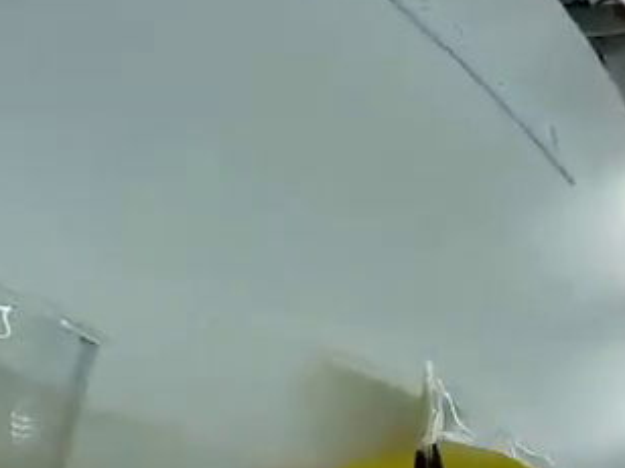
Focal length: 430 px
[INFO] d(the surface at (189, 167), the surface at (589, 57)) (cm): 84
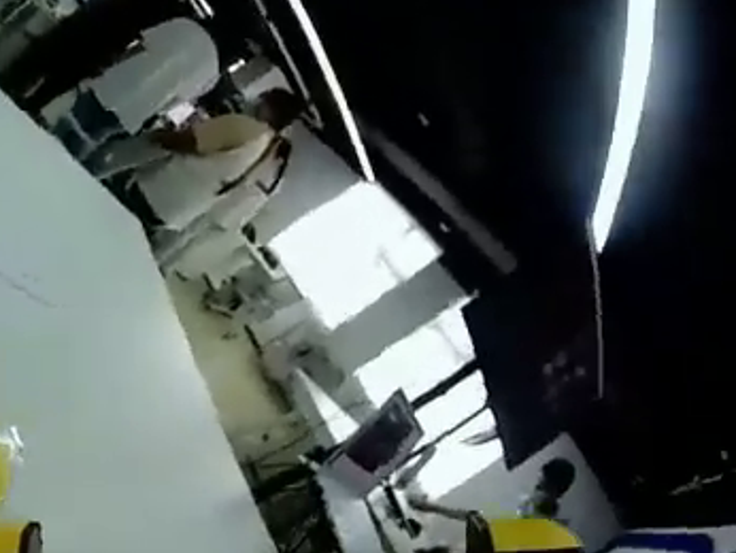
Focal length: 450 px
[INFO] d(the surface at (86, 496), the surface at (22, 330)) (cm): 21
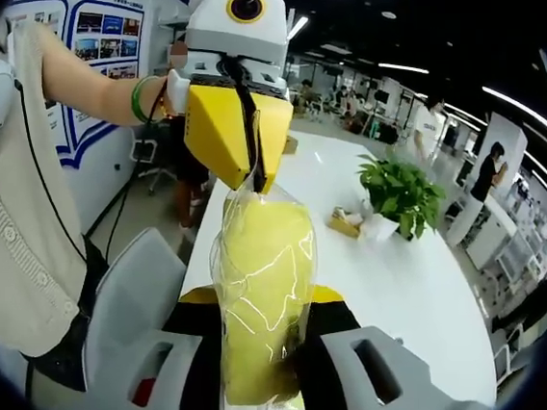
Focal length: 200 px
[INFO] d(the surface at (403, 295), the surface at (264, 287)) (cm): 72
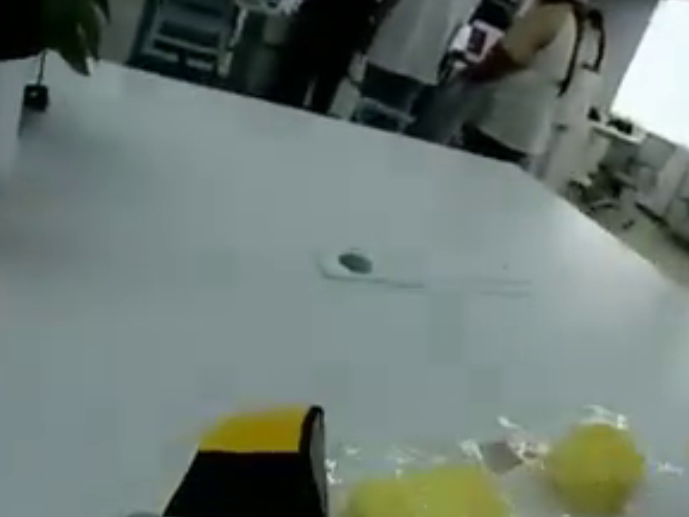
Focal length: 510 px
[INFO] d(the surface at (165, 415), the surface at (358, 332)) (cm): 21
